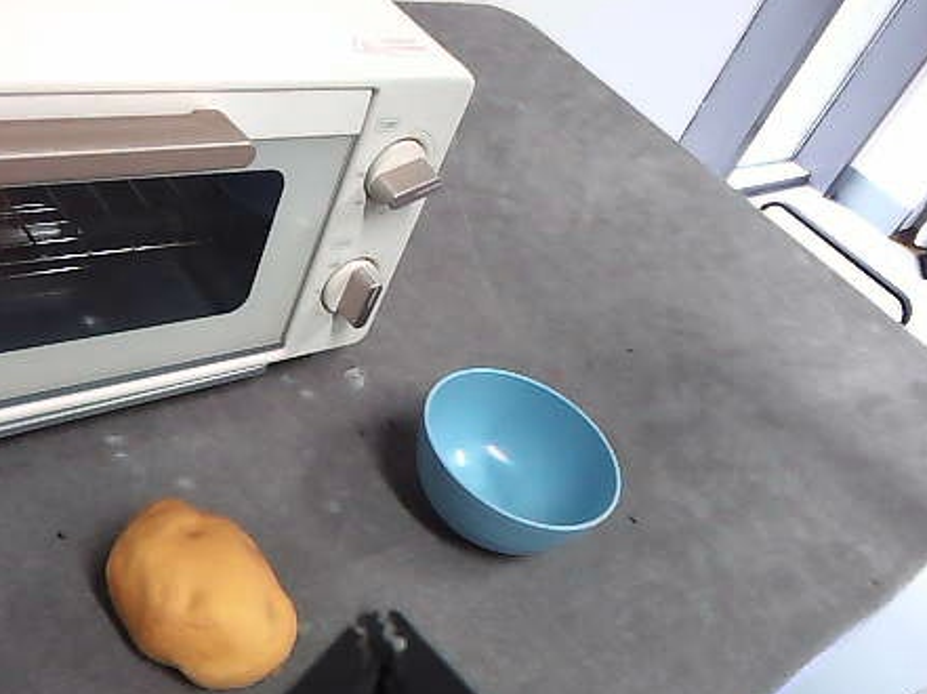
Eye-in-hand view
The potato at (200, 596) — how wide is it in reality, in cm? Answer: The physical width of the potato at (200, 596) comes out to 6.7 cm.
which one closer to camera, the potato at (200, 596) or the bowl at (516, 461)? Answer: Between the bowl at (516, 461) and the potato at (200, 596), the nearer to the camera turns out to be the potato.
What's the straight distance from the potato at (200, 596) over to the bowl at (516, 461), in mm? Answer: The potato at (200, 596) and the bowl at (516, 461) are 248 mm apart.
